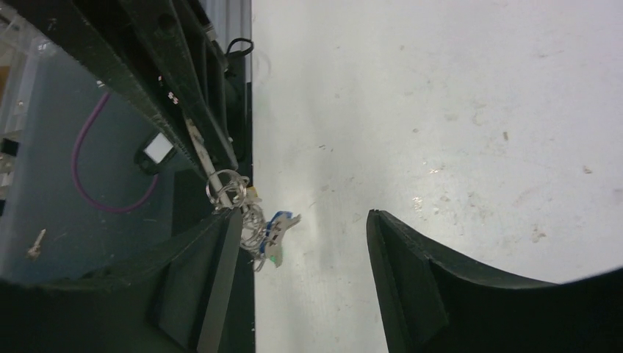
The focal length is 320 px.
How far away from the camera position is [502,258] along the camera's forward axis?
363 mm

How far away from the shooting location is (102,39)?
0.137m

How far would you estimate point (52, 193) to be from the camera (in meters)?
0.572

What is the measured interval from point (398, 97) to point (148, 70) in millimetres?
367

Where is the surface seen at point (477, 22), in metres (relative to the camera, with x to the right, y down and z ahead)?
(0.242, -0.222, 0.456)

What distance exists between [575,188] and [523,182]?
0.053 m

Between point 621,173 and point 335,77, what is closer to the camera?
point 621,173

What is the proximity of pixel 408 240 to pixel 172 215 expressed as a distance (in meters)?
0.462

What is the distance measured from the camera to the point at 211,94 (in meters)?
0.196

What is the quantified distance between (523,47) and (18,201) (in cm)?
87.6

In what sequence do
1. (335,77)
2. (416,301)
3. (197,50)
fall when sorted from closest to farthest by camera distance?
(416,301) → (197,50) → (335,77)

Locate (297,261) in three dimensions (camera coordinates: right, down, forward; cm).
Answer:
(-1.6, 11.3, 42.2)

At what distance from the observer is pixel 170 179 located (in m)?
0.512

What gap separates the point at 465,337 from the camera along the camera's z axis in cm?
6.2

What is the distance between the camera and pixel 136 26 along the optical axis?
0.455ft

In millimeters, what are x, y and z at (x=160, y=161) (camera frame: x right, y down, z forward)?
(-93, -9, 199)

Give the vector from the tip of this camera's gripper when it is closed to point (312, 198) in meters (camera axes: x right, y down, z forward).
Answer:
(0.008, 0.013, 0.293)

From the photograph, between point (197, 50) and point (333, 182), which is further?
point (333, 182)

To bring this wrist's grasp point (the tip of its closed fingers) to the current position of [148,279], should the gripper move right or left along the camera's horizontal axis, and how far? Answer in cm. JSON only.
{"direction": "left", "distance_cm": 3.1}

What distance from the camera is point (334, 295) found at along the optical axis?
39.8cm

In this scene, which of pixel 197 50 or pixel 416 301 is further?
pixel 197 50

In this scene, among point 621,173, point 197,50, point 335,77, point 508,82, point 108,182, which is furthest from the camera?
point 108,182

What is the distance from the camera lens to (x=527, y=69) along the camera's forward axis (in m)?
0.418

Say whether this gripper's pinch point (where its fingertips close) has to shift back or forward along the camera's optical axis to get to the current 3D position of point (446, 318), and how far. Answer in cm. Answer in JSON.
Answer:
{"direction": "back", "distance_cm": 8.1}

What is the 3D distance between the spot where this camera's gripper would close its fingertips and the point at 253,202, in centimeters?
4.5

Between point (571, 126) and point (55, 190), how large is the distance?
0.807m

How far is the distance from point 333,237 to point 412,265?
0.336 m
